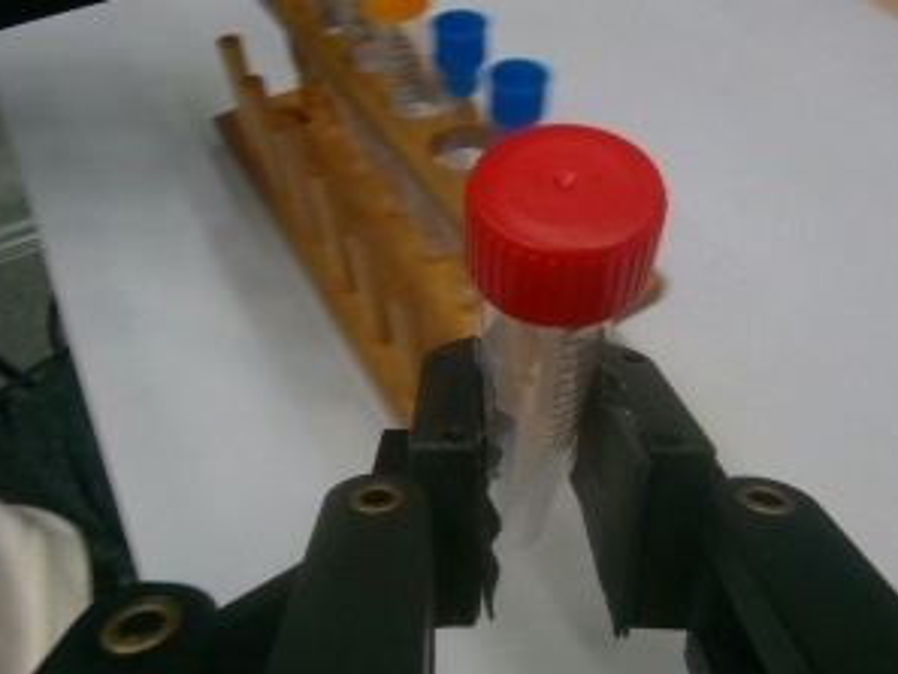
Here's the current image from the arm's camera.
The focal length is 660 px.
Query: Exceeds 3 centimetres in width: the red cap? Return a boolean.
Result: False
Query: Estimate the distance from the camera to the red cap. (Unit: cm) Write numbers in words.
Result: Six centimetres.
